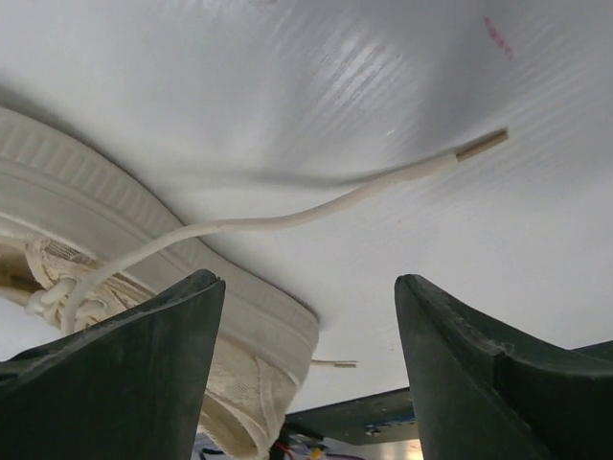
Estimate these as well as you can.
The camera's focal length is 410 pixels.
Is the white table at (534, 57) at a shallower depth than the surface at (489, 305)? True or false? true
